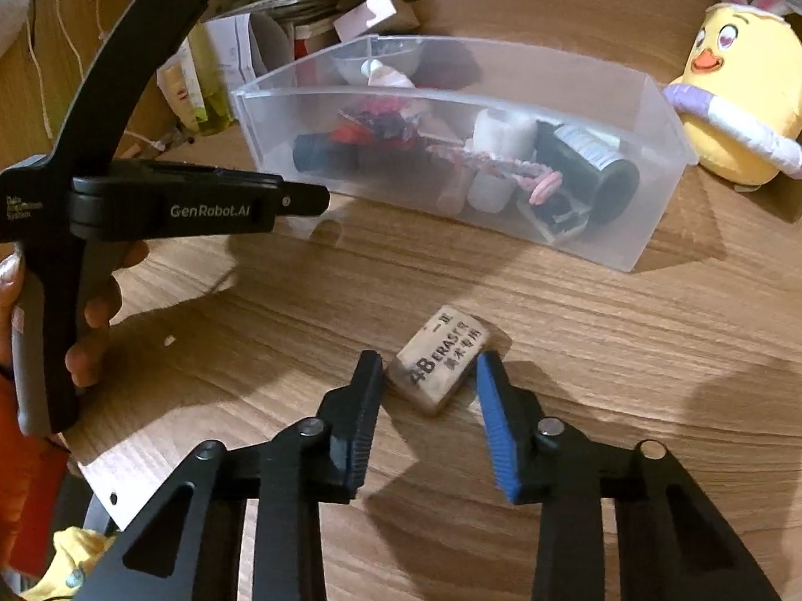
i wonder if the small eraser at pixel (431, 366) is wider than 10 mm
yep

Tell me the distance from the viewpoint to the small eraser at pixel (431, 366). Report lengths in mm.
121

